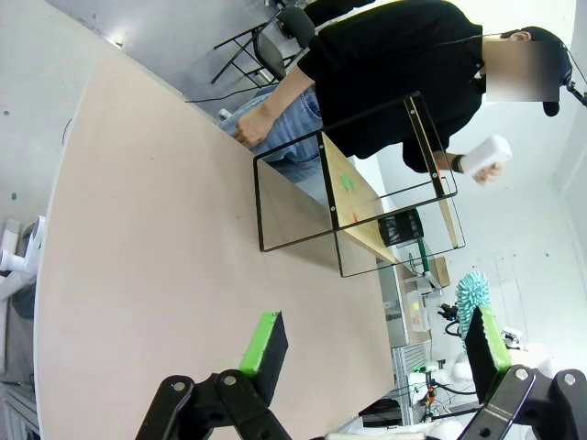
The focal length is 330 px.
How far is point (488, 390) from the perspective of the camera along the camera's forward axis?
87mm

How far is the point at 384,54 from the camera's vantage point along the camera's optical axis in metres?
0.808

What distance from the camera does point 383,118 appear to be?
934 mm

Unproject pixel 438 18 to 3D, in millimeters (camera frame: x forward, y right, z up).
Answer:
(721, 420, 573)

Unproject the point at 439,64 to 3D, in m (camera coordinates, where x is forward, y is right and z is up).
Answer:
(0.790, 0.432, 0.457)

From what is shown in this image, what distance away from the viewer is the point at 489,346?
0.096 meters

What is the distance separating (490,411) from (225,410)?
0.078 metres

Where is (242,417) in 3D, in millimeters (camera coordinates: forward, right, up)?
(81, -12, -53)

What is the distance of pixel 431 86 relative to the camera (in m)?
0.834

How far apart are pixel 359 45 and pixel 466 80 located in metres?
0.341

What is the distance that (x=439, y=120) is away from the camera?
0.918 meters

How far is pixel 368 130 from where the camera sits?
977 millimetres

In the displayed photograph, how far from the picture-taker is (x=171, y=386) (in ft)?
0.306

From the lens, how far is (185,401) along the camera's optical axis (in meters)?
0.088
